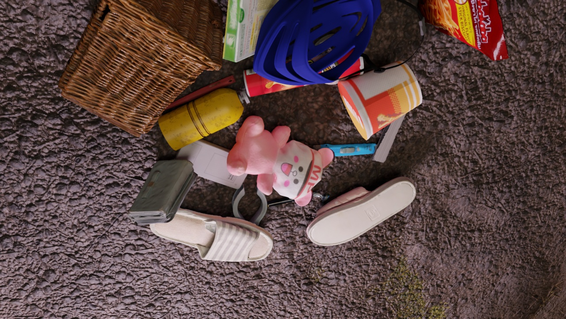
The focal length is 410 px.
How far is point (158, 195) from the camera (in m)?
0.74
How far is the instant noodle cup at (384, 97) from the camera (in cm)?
78.0
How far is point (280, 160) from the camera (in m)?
0.78
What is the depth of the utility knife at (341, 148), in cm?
89.5
